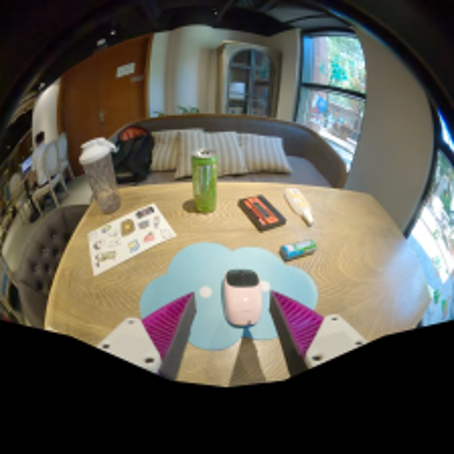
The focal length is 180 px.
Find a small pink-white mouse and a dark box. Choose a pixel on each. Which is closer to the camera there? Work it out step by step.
Small pink-white mouse: at (244, 300), depth ≈ 24.8 cm
Dark box: at (262, 211), depth ≈ 44.1 cm
Depths: 24.8 < 44.1
Closer to the camera: small pink-white mouse
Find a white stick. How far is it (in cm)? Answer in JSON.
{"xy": [300, 205], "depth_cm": 46.8}
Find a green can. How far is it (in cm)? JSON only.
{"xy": [205, 181], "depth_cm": 38.5}
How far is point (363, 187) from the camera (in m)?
0.975
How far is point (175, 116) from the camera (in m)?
1.243
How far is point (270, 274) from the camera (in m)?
0.321
